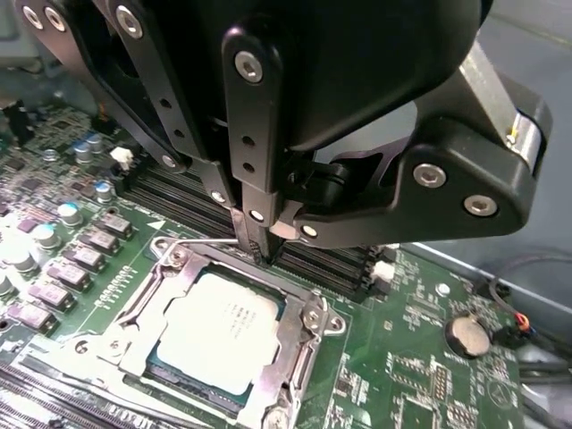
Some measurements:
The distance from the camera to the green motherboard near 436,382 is 0.165 m.
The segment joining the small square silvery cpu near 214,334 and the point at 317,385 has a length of 0.050 m.
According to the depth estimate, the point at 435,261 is 0.210 m from the camera.
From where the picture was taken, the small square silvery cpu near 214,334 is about 0.148 m away.
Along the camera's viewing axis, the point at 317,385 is 0.152 m out.
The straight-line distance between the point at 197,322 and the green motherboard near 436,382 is 0.114 m.
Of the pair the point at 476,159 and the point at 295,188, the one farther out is the point at 295,188.
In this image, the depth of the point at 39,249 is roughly 0.161 m.
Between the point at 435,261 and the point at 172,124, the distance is 0.174 m.
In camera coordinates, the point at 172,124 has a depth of 0.094 m.
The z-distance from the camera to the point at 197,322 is 0.150 m.
